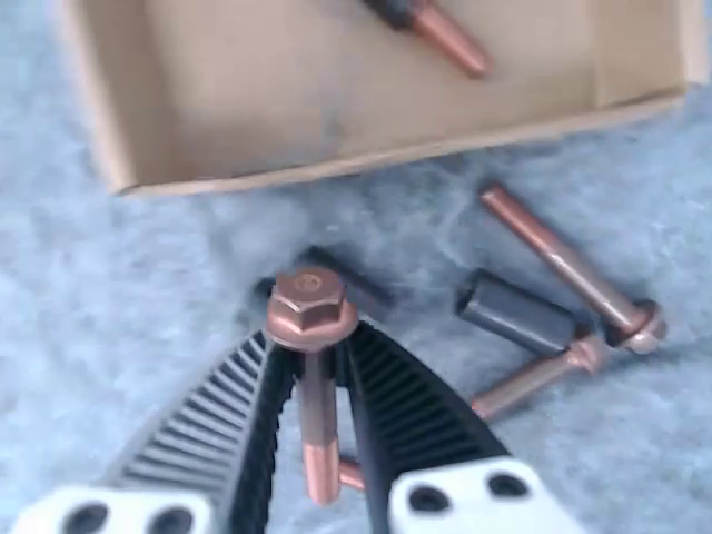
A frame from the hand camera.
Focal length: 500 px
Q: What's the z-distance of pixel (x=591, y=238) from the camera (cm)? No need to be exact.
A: 17 cm
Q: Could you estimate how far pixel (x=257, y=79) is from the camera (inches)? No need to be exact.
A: 7 in
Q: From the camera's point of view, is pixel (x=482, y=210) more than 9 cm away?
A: yes
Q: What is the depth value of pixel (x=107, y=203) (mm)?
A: 177 mm
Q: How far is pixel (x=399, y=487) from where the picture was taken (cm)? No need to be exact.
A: 7 cm
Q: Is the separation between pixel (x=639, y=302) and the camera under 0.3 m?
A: yes
